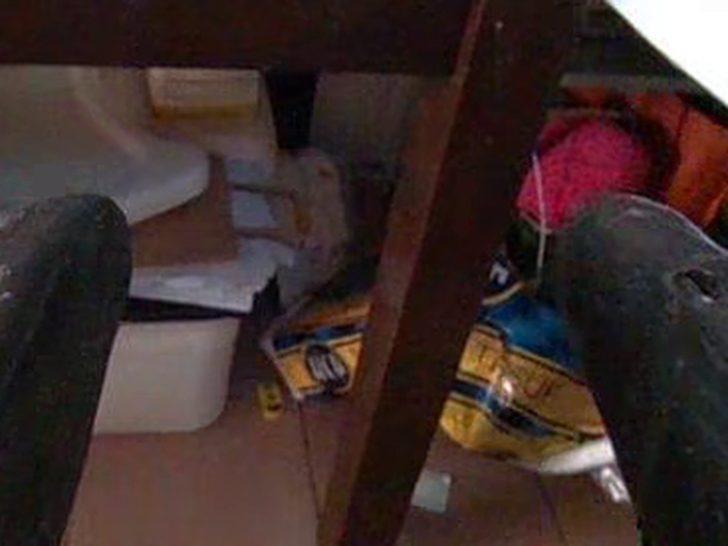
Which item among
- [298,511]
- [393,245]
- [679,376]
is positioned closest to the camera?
[679,376]

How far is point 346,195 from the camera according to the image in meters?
1.011

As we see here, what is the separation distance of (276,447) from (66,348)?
2.978ft

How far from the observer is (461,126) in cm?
47.9

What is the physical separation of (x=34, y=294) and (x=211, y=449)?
0.905m

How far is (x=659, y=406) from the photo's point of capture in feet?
0.264

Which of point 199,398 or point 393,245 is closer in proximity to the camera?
point 393,245

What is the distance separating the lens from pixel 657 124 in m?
0.936

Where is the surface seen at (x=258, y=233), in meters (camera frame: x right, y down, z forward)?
(-0.117, -0.044, 0.886)

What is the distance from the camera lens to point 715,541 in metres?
0.073

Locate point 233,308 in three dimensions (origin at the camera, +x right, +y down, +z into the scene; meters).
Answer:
(-0.140, 0.037, 0.858)

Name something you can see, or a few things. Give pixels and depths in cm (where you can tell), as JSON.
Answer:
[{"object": "dark counter leg", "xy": [427, 296], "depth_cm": 57.6}, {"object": "white bin", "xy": [52, 167]}]

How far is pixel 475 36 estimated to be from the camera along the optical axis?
44.2cm

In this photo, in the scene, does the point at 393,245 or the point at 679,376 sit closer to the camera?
the point at 679,376

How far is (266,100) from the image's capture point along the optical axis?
970 millimetres

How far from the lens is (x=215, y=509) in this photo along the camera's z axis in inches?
35.38

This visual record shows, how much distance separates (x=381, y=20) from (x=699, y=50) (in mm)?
160

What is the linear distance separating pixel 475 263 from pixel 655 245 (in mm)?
473
